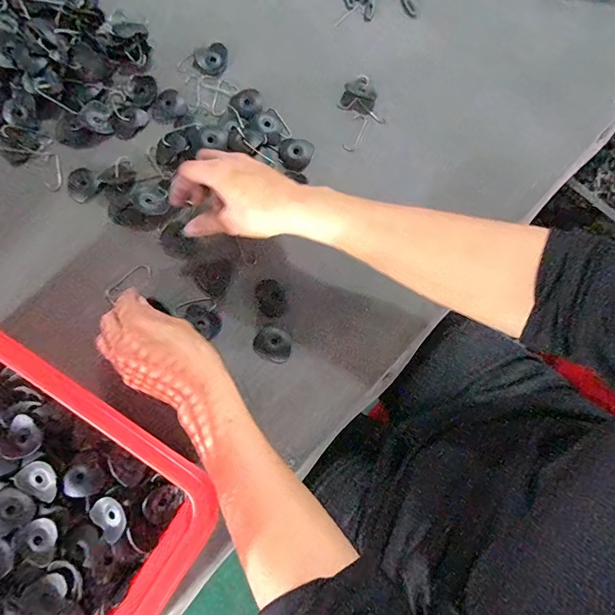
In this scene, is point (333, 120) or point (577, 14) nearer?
point (333, 120)

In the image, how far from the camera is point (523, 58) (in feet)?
1.597

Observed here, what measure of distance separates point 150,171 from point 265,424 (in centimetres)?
28.2

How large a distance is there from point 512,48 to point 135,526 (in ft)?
2.079

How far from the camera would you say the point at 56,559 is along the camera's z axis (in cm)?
32.4

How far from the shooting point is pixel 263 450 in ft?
1.023

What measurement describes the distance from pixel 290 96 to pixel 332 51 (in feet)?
0.234

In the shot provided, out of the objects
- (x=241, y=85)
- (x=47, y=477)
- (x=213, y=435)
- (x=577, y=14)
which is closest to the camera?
(x=213, y=435)

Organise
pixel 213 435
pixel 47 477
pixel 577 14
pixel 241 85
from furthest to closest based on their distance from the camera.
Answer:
pixel 577 14
pixel 241 85
pixel 47 477
pixel 213 435

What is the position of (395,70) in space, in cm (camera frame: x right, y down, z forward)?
(9.8, -26.4, 46.0)

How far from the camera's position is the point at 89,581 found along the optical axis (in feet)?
1.061

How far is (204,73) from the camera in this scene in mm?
452

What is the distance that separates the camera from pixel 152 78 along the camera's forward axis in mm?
443

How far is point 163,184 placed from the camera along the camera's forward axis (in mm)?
420

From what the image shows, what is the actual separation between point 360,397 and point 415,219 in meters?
0.174

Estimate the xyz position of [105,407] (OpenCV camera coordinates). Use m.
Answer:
(-0.128, 0.064, 0.261)

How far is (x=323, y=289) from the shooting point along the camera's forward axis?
413 millimetres

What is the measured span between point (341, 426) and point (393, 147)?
0.997ft

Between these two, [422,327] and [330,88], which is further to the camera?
[330,88]

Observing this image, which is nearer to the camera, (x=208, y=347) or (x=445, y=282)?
(x=445, y=282)

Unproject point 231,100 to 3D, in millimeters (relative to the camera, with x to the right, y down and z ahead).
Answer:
(-82, -223, 445)

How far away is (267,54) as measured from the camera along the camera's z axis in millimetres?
461

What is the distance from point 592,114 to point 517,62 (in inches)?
4.18
